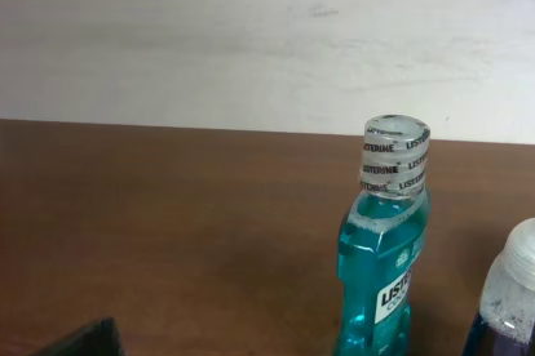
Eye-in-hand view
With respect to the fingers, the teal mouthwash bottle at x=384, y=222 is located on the right.
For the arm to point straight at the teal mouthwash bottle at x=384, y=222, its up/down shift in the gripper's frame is 1.2 inches down.
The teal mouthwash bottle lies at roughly 7.9 inches from the camera.
